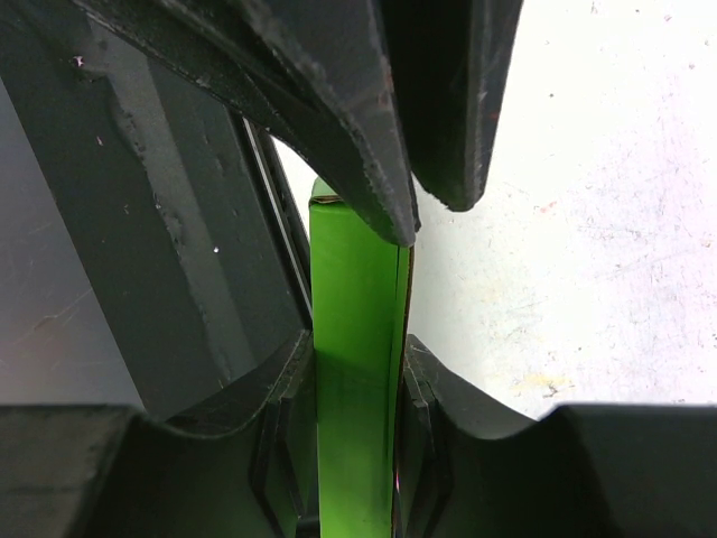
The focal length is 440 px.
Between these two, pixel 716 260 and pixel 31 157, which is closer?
pixel 716 260

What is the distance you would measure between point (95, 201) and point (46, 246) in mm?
53

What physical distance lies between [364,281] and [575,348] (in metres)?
0.17

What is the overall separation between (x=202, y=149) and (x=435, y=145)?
203 mm

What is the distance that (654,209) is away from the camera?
0.21 m

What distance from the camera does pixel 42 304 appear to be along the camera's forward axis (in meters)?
0.30

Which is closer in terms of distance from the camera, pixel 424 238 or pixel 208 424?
pixel 208 424

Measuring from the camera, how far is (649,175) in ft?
0.69

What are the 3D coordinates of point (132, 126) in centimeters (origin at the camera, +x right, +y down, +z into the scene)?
(-12.9, -8.2, 25.3)

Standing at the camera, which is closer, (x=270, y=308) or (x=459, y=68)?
(x=459, y=68)

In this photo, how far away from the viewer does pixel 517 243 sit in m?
0.23

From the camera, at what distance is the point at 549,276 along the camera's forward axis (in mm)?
229

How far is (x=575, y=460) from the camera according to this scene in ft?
0.11

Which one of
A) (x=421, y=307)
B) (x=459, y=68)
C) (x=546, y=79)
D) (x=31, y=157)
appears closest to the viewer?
(x=459, y=68)

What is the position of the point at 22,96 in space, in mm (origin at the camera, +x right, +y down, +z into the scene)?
(-200, -102, 261)

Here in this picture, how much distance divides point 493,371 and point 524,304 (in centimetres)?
4.3

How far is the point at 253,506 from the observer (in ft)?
0.23

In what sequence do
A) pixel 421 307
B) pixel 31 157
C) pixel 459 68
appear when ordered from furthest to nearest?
pixel 31 157 > pixel 421 307 > pixel 459 68

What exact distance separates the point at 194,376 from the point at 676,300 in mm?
282

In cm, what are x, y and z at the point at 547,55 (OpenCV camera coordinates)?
(8.9, -9.9, 20.4)

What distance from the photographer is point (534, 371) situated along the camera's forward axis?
244 mm

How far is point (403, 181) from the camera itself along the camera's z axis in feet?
0.23

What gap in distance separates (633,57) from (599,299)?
116mm
